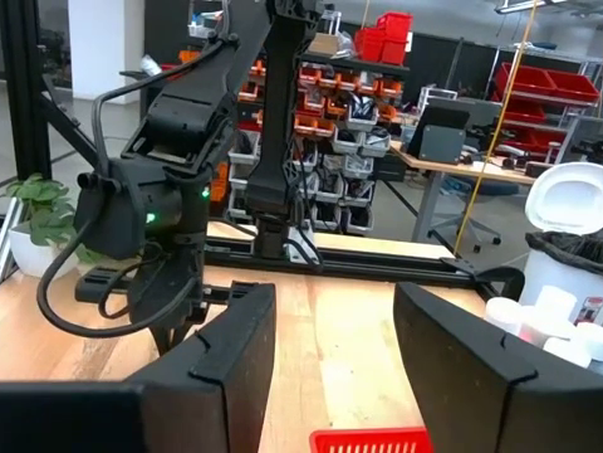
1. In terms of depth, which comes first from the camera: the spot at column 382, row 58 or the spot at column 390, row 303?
the spot at column 390, row 303
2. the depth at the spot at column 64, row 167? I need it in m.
3.243 m
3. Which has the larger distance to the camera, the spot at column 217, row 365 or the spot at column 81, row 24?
the spot at column 81, row 24
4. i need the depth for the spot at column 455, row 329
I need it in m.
0.077 m
